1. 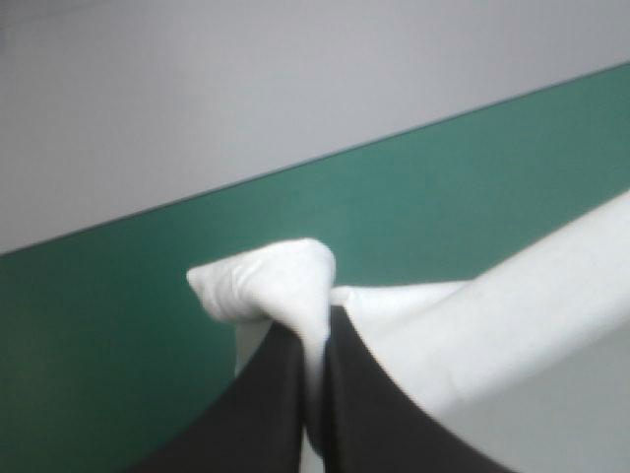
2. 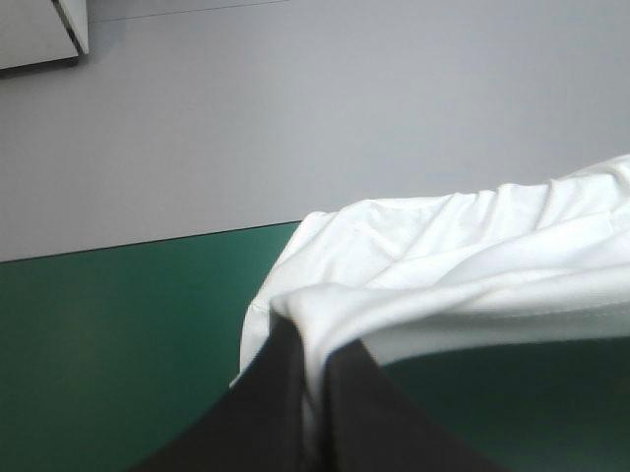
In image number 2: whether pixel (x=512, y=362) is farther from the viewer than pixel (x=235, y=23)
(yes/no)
No

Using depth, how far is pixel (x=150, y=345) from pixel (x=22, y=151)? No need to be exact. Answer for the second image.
0.31 m

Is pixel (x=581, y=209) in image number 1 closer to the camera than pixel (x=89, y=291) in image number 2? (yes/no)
Yes

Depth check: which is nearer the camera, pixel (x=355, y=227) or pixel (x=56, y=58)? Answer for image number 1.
Pixel (x=355, y=227)

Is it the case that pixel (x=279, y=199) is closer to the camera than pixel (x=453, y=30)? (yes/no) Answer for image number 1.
Yes

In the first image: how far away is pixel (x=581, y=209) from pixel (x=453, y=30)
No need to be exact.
0.24 m

